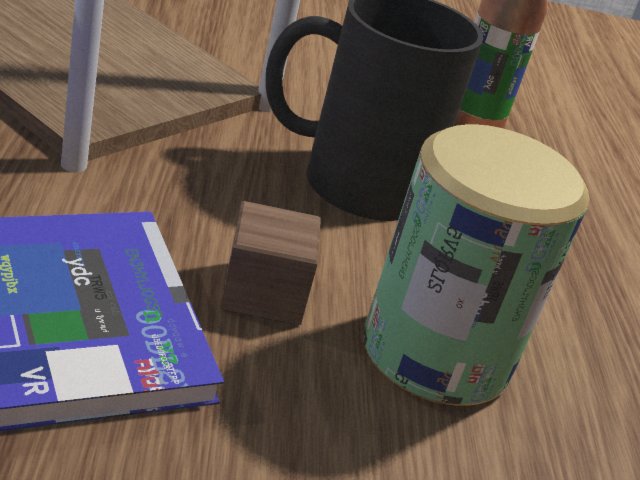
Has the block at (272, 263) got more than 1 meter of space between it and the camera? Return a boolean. False
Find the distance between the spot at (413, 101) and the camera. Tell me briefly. It's about 0.532 meters away.
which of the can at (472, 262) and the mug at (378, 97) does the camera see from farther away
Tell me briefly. I think the mug.
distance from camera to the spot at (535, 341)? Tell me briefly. Approximately 0.515 meters.
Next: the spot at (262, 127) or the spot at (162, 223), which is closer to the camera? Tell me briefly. Closer: the spot at (162, 223)
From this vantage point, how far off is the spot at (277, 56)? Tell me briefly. Depth: 0.567 meters.
